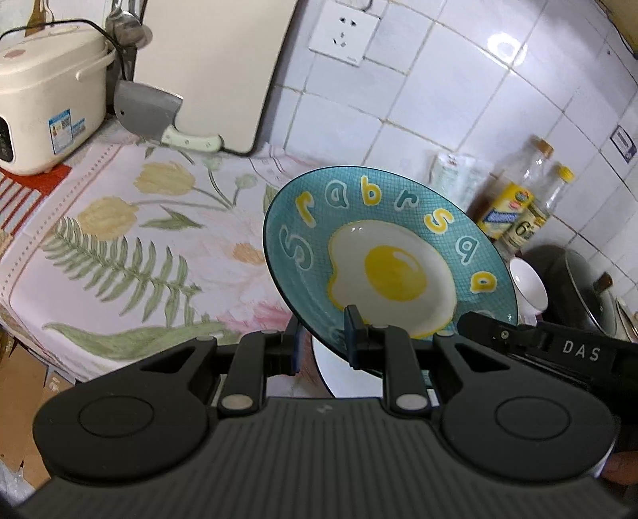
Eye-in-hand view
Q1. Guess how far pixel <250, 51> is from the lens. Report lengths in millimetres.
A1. 384 millimetres

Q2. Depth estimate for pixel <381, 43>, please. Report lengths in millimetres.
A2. 387 millimetres

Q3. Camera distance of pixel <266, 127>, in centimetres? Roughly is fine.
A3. 53 centimetres

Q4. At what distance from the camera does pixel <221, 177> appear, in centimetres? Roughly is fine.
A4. 45 centimetres

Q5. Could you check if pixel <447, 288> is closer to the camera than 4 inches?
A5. nope

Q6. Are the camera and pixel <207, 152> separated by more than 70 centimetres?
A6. nope

